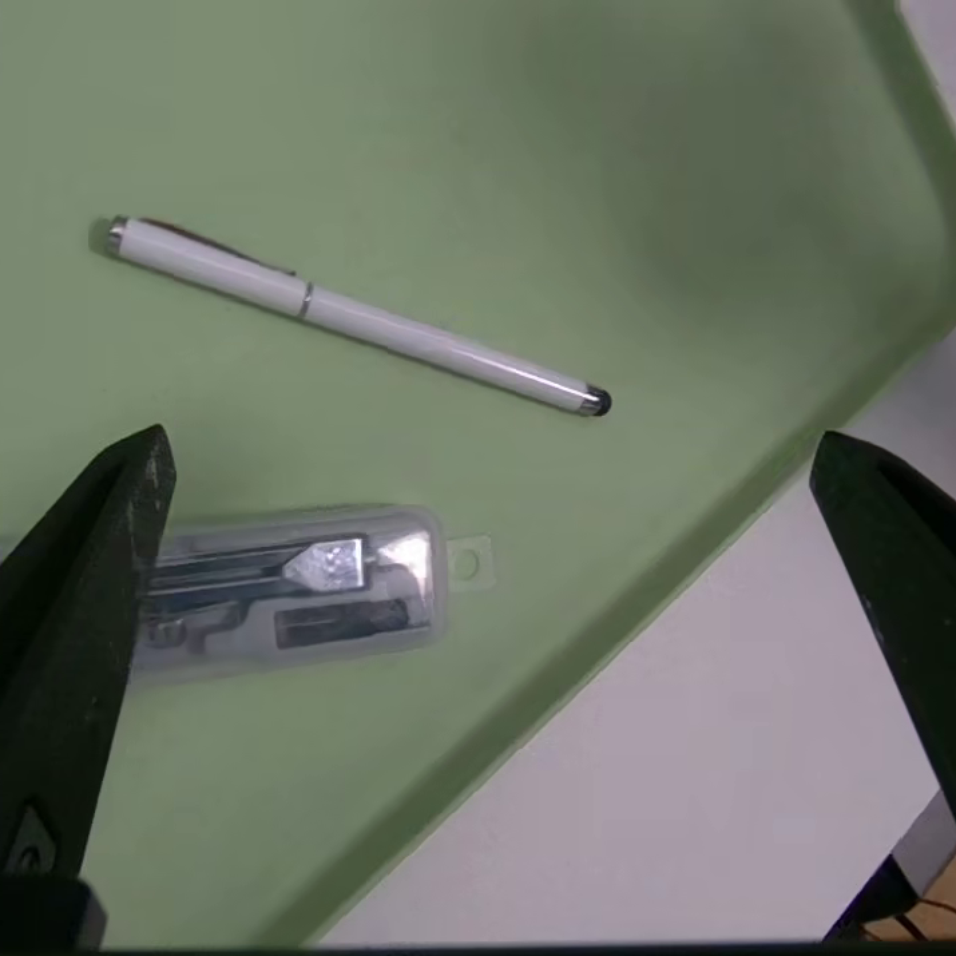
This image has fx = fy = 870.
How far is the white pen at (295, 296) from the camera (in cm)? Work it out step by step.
Actual size ~ 13.8 cm
Edge pixels: (107, 228), (609, 409)
Size in pixels = sqrt((609 - 107)**2 + (409 - 228)**2) = 534 px
Distance from the camera = focal length * actual size / size in pixels = 870 * 13.8 / 534 = 22.5 cm
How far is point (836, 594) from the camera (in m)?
0.289
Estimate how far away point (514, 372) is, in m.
0.232
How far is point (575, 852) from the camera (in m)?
0.249
